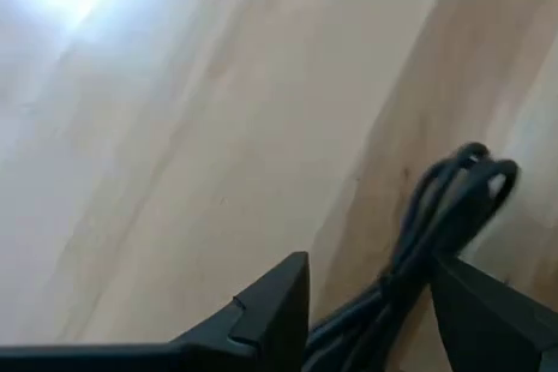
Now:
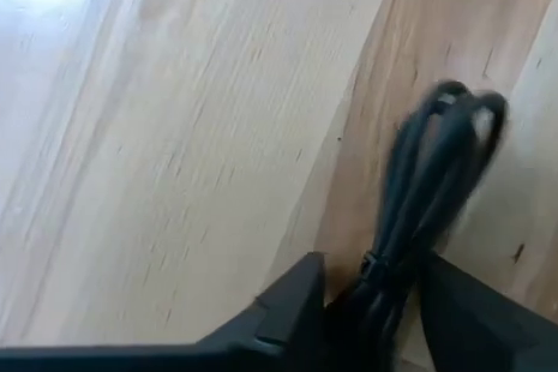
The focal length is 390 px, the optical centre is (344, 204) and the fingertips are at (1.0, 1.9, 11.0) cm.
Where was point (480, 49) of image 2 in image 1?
[478, 113]
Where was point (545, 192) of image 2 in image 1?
[528, 235]
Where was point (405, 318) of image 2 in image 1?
[401, 334]
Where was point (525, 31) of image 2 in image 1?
[514, 99]
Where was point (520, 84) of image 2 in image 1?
[509, 144]
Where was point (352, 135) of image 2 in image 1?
[369, 176]
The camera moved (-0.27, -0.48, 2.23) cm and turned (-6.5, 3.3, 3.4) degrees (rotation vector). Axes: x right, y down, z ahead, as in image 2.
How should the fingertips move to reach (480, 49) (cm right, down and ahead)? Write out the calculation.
In image 1: (478, 113)
Lens distortion: small
Without the rotation = (478, 113) rotated by (6.5, -3.3, -3.4) degrees = (450, 60)
Parallax in x = 450 - 480 = -30 px
Pixels from centre = 450 - 344 = 106 px
Depth = (focal length * move right - pixels from centre * move ahead) / parallax = (390 * (-0.27) - 106 * 2.23) / (-30) = (-105.3 - 236.38) / (-30) = -341.68 / (-30) = 11.4 cm
Right of the camera = (x - centre x) * depth / focal length = (480 - 344) * 11.4 / 390 = 4.0 cm
Down from the camera = (y - centre y) * depth / focal length = (49 - 204) * 11.4 / 390 = -4.5 cm
From the fingertips = (right, down, depth) - fingertips = (4.0, -4.5, 11.4) - (1.0, 1.9, 11.0) = (3.0, -6.4, 0.4) cm
Between the fingers? no
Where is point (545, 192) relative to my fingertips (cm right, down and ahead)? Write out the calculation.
In image 1: (528, 235)
Lens distortion: small
Without the rotation = (528, 235) rotated by (6.5, -3.3, -3.4) degrees = (501, 180)
Parallax in x = 501 - 545 = -44 px
Pixels from centre = 501 - 344 = 157 px
Depth = (focal length * move right - pixels from centre * move ahead) / parallax = (390 * (-0.27) - 157 * 2.23) / (-44) = (-105.3 - 350.11) / (-44) = -455.41 / (-44) = 10.4 cm
Right of the camera = (x - centre x) * depth / focal length = (545 - 344) * 10.4 / 390 = 5.4 cm
Down from the camera = (y - centre y) * depth / focal length = (192 - 204) * 10.4 / 390 = -0.3 cm
From the fingertips = (right, down, depth) - fingertips = (5.4, -0.3, 10.4) - (1.0, 1.9, 11.0) = (4.4, -2.2, -0.6) cm
Between the fingers? no
